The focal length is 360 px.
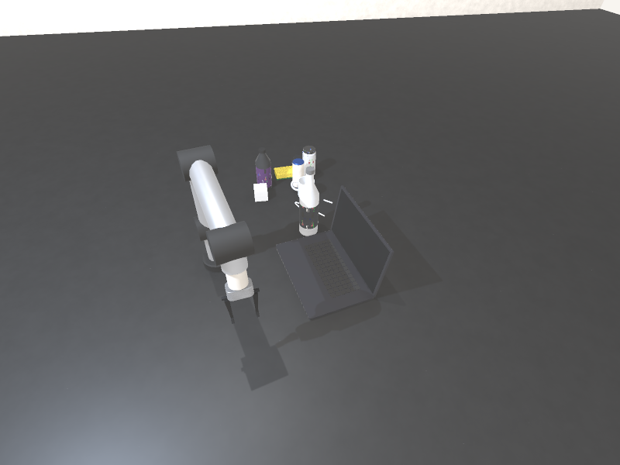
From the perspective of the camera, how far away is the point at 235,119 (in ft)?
7.097

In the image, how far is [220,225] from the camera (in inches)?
33.28

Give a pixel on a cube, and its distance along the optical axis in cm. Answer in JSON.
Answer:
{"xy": [260, 192], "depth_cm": 158.1}

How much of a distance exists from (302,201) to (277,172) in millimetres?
433

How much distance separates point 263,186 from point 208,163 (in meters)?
0.619

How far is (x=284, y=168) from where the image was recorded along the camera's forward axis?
1.752 meters

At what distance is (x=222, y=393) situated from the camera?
100.8cm

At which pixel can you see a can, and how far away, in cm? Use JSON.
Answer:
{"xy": [297, 170], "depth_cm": 161.9}

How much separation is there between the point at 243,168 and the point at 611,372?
63.36 inches

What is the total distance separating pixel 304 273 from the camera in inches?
51.59

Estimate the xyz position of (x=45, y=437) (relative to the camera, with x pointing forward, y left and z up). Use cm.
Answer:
(91.9, 67.5, -52.3)

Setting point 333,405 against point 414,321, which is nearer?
point 333,405

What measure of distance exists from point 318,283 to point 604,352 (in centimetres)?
92.7

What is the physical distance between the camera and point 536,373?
107.3 cm

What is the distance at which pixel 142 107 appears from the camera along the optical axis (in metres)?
2.250

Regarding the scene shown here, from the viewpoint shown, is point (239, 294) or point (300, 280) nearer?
point (239, 294)

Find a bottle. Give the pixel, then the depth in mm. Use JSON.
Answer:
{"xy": [263, 168], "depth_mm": 1586}

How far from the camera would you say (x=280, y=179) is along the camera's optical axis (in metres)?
1.736

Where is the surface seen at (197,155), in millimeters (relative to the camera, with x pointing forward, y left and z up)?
(976, 306, 209)

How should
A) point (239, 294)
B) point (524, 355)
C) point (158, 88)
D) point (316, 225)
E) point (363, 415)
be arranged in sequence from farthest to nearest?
point (158, 88) > point (316, 225) > point (524, 355) > point (363, 415) > point (239, 294)
